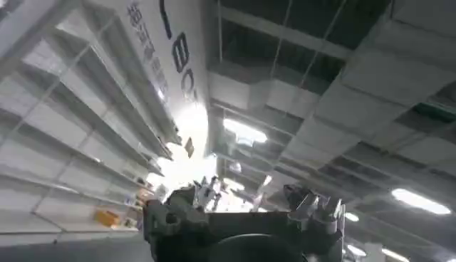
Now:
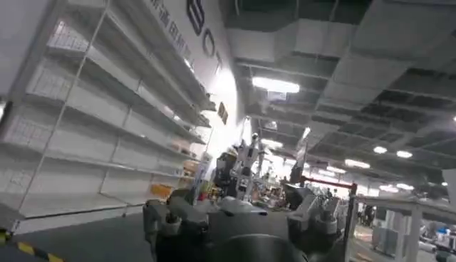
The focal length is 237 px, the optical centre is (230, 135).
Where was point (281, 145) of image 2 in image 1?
[242, 188]
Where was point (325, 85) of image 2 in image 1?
[289, 140]
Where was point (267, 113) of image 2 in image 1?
[233, 155]
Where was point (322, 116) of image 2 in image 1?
[283, 168]
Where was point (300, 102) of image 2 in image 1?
[265, 151]
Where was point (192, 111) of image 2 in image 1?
[157, 142]
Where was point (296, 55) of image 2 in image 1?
[268, 108]
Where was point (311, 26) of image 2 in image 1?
[283, 87]
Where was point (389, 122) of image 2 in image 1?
[341, 185]
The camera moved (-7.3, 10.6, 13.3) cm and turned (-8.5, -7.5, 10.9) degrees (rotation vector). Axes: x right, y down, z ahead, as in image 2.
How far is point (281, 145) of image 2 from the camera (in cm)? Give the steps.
Match in image 1: (242, 188)
Lens distortion: small
With the camera's turn undone = (242, 188) rotated by (8.5, 7.5, -10.9) degrees = (279, 147)
Shift in x = 279 − 281 = -2 px, too small to triangulate
Depth by eye ≈ 919.2 cm
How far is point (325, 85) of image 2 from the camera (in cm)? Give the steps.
Match in image 1: (289, 140)
Lens distortion: small
With the camera's turn undone = (289, 140) rotated by (8.5, 7.5, -10.9) degrees = (320, 89)
Shift in x = 320 − 325 = -5 px, too small to triangulate
Depth by eye ≈ 637.6 cm
